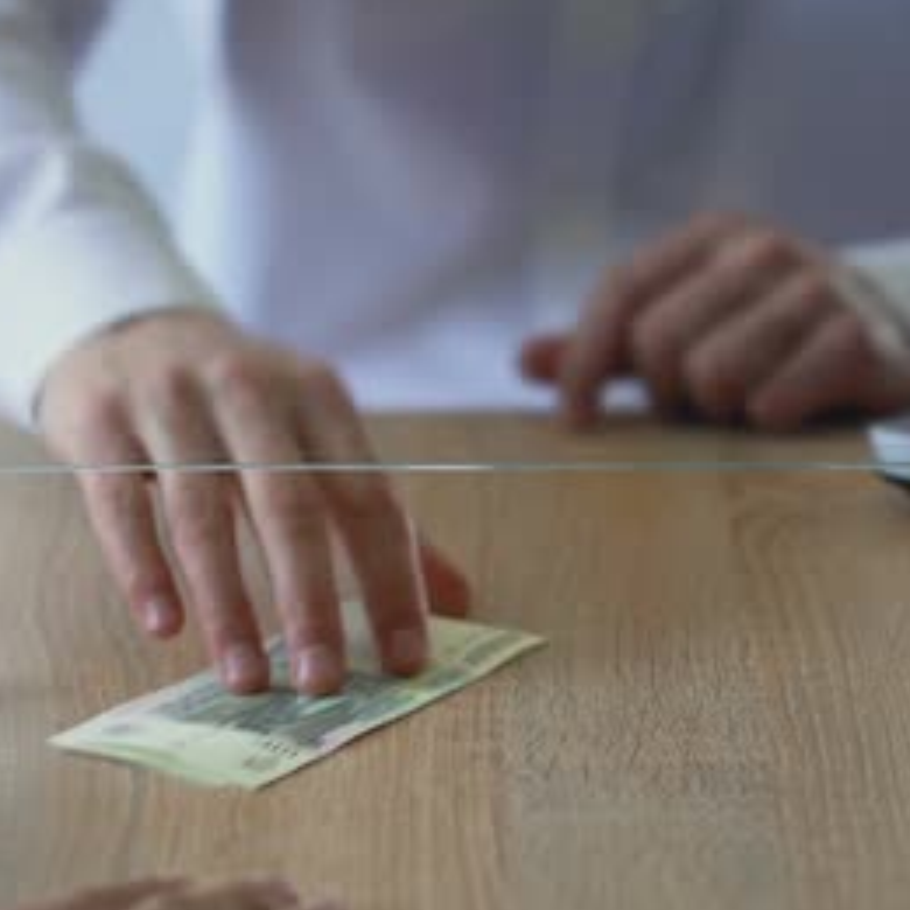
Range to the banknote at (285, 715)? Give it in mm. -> 1199 millimeters.
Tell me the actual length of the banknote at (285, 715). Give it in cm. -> 14.9 centimeters.
